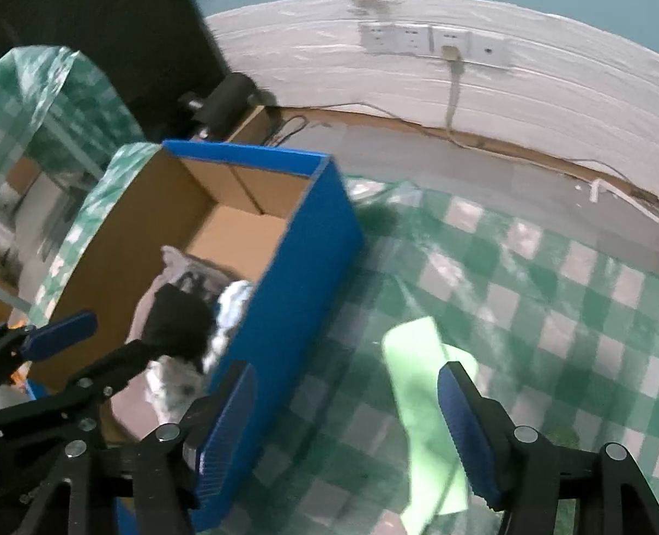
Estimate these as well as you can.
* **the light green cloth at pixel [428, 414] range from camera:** 22.3 cm.
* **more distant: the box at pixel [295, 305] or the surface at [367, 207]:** The surface at [367, 207].
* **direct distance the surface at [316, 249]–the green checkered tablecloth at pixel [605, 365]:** 26.4 cm.
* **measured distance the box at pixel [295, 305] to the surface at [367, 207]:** 13.8 cm.
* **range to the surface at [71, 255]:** 45.9 cm.
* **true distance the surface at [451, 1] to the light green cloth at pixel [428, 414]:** 71.2 cm.
